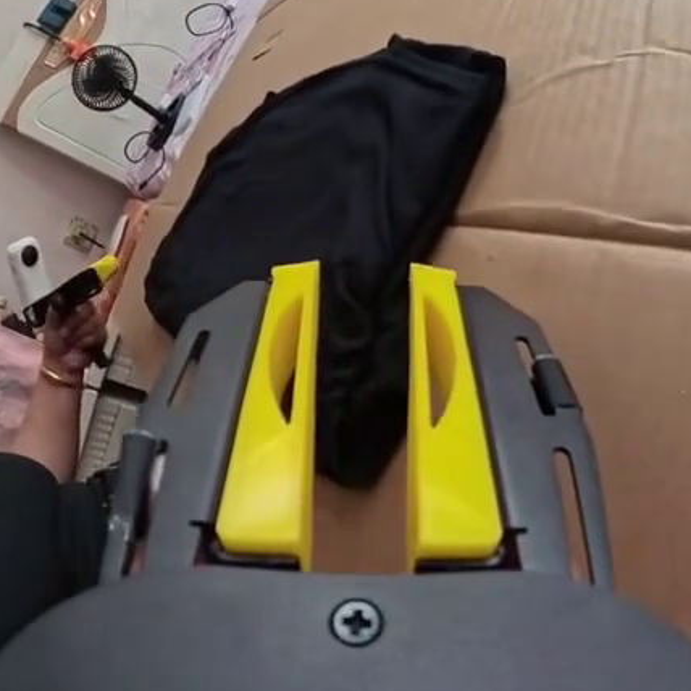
depth at point (8, 71): 156 centimeters
camera range to point (372, 376): 31 centimeters
depth of point (661, 288): 20 centimeters
